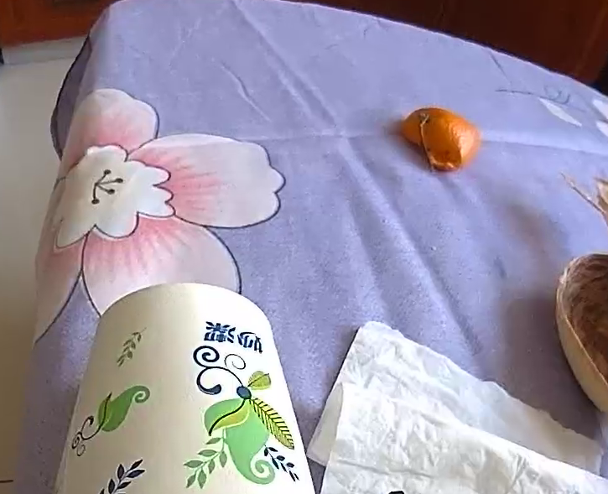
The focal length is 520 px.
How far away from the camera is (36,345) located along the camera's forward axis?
164mm

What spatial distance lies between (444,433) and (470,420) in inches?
1.14

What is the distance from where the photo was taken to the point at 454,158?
0.289 m

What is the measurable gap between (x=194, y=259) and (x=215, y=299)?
0.256ft

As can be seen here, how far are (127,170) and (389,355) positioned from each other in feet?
0.462

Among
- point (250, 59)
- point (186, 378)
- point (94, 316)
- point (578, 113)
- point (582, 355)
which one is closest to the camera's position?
point (186, 378)

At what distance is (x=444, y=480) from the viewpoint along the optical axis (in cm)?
15.5

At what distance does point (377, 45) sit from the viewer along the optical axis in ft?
1.311

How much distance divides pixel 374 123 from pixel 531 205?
10.8cm

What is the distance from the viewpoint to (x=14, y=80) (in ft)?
3.505

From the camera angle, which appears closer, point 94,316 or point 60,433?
point 60,433

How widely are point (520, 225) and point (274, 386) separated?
0.218 meters

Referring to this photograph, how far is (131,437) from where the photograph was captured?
96mm

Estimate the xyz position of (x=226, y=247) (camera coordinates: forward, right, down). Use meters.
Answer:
(0.212, -0.032, 0.000)

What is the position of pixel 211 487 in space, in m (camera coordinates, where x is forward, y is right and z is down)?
(0.089, -0.016, 0.045)

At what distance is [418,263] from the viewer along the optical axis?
0.236m

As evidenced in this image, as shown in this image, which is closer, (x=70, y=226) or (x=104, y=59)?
(x=70, y=226)

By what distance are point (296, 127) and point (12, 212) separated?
0.717m

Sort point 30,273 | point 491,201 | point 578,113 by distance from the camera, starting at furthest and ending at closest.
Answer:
point 30,273
point 578,113
point 491,201

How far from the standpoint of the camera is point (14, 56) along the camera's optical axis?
1.091m

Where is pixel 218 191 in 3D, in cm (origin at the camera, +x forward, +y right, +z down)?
(23.4, -3.8, -2.6)

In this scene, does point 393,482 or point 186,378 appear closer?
point 186,378

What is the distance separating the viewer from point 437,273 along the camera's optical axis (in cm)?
23.6
